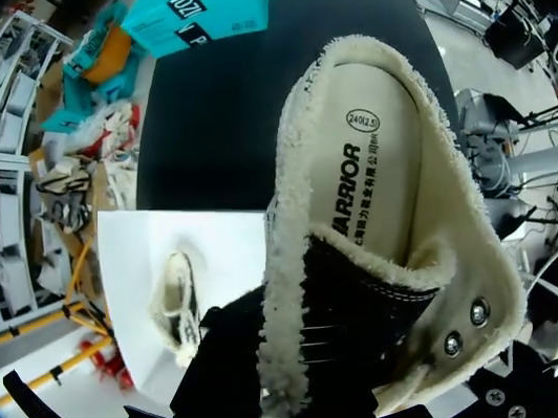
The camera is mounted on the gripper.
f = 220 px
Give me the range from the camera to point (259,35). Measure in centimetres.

roughly 36.8 cm

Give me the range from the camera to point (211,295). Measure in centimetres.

roughly 38.2 cm

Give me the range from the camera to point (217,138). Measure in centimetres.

roughly 38.0 cm

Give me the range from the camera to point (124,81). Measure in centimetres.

roughly 108.5 cm

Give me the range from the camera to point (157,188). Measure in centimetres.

roughly 39.5 cm

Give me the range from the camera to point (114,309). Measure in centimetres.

roughly 28.4 cm

